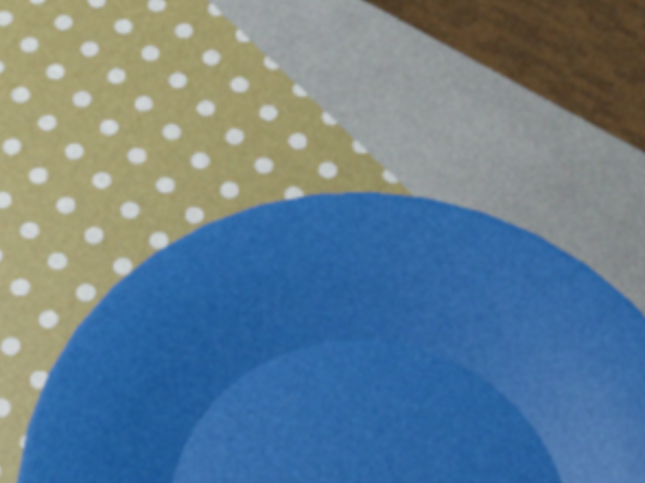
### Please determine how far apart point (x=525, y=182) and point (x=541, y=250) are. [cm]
4.9 cm

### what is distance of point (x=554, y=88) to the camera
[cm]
164.0 cm

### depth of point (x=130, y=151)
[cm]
60.8 cm

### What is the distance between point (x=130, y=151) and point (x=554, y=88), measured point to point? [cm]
107.9 cm

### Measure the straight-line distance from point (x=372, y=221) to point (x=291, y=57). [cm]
9.2 cm

